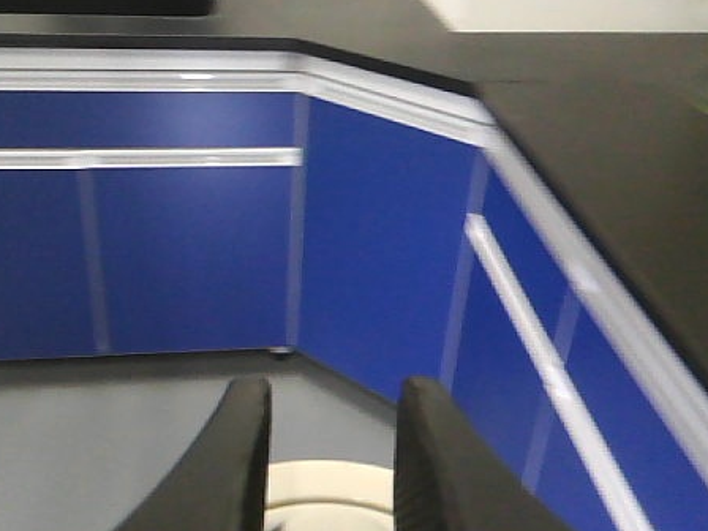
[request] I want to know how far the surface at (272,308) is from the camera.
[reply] 164.8 centimetres
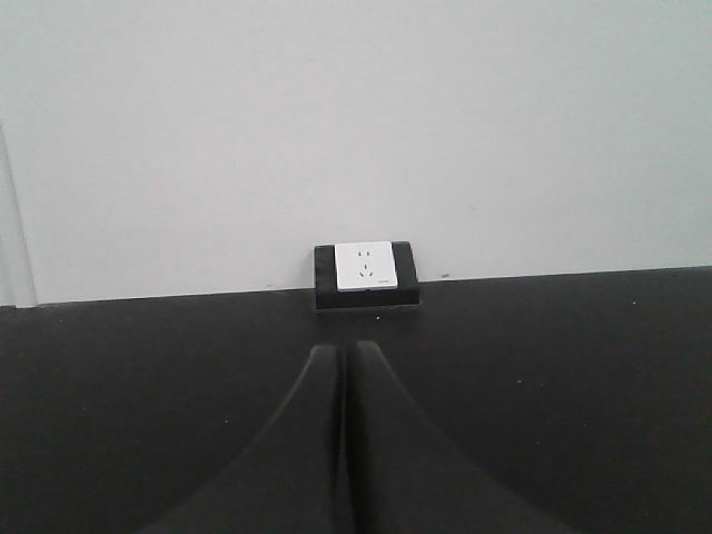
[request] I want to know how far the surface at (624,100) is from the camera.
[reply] 79.7 centimetres
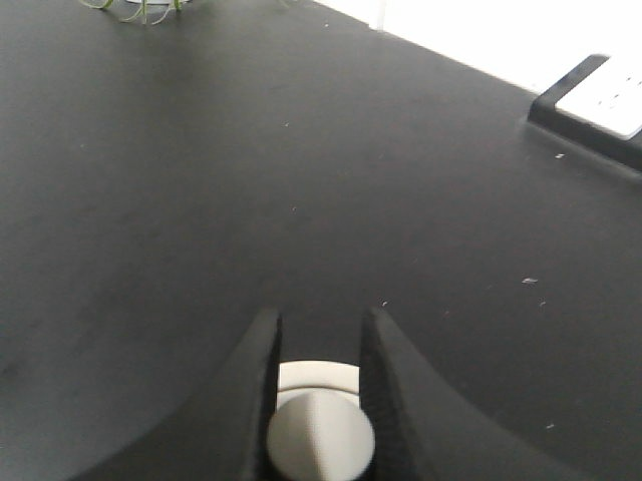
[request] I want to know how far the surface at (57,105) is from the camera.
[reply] 52.0 centimetres
